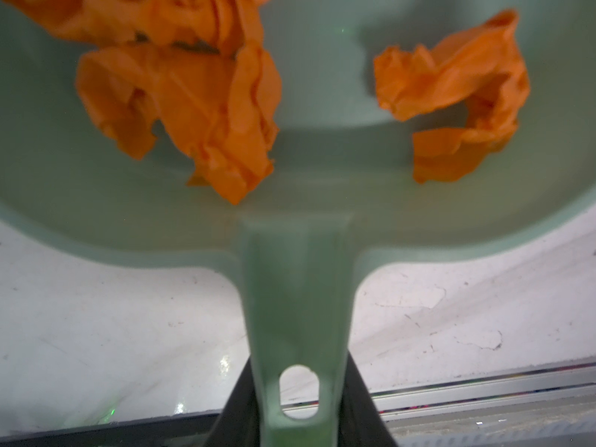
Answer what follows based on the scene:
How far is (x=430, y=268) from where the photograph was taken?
4.17 inches

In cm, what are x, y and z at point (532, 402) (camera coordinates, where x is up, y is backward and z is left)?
(-12.8, -19.1, -18.0)

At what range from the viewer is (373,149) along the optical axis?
0.073 m

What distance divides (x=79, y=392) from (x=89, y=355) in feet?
0.143

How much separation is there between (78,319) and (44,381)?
0.069 m

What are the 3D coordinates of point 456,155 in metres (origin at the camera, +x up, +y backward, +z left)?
(0.017, -0.064, -0.041)

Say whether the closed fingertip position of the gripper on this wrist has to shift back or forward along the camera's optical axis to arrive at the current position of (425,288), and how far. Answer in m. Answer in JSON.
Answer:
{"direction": "forward", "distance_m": 0.018}

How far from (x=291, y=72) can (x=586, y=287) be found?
160 millimetres

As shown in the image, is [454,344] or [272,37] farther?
[454,344]

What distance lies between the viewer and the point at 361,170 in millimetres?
75

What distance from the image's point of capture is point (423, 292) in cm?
11.4

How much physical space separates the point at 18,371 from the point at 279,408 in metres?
0.168

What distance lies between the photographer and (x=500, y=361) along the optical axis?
0.492 feet

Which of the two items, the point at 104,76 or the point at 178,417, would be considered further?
the point at 178,417

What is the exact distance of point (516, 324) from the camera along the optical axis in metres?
0.130

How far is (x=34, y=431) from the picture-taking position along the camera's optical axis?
184 millimetres

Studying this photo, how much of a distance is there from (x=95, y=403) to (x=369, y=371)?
174 mm

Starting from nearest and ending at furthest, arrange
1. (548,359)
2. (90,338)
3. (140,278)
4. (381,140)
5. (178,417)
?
(381,140) < (140,278) < (90,338) < (548,359) < (178,417)

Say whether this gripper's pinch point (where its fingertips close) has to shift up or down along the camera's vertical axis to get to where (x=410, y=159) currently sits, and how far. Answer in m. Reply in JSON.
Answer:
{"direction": "up", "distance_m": 0.067}

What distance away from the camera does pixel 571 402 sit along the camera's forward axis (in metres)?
0.191

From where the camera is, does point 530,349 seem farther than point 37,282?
Yes

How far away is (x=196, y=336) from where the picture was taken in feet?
0.415

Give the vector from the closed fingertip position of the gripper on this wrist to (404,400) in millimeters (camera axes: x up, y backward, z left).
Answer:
(-70, -88, -76)

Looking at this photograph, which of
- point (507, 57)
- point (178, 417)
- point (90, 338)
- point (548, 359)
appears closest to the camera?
point (507, 57)

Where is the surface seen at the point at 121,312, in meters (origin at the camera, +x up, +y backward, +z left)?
(-0.037, -0.115, 0.079)

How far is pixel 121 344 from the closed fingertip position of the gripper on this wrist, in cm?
9.5

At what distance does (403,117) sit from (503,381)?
0.205 m
